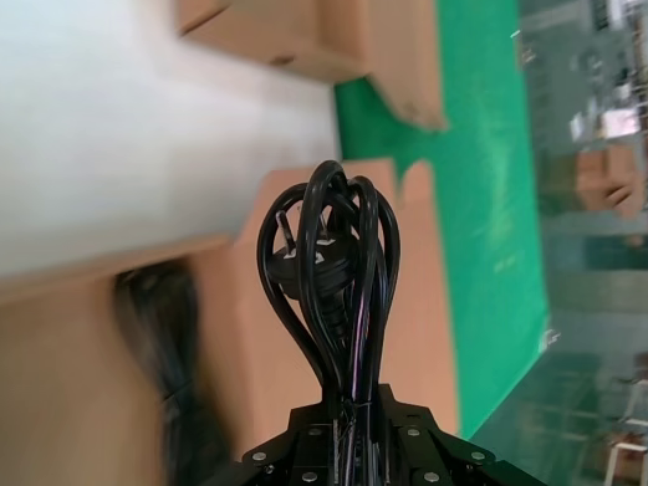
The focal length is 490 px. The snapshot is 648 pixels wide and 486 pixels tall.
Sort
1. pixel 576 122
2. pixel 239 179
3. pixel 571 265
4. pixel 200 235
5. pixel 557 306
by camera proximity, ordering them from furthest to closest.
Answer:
pixel 576 122, pixel 571 265, pixel 557 306, pixel 239 179, pixel 200 235

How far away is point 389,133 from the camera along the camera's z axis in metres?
0.55

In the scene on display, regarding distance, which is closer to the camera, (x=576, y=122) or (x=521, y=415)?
(x=521, y=415)

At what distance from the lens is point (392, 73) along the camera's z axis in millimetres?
518

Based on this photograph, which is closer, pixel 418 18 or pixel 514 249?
pixel 418 18

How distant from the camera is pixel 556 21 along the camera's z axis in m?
4.05

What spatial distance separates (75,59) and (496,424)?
2.92 meters

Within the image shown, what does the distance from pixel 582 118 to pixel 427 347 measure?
15.968 ft

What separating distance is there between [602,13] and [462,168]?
6.18m

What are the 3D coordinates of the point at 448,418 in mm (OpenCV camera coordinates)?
(115, 161, 448)

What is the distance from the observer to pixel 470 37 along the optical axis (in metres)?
0.74

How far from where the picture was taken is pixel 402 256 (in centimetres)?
41.8

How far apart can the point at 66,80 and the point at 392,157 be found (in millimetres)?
346

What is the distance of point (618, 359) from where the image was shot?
4917 millimetres

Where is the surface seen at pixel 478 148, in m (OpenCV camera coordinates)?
(0.235, -0.144, 0.733)

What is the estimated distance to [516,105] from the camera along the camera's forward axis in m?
0.87

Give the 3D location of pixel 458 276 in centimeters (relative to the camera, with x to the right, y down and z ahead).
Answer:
(18.3, 4.5, 66.0)

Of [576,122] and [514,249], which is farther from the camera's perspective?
[576,122]

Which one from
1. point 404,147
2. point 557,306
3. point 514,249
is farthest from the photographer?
point 557,306

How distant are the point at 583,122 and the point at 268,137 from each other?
4932 mm

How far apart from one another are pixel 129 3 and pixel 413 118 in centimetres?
29.7

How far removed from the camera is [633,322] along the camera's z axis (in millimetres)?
5481

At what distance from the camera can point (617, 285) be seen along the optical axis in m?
5.06
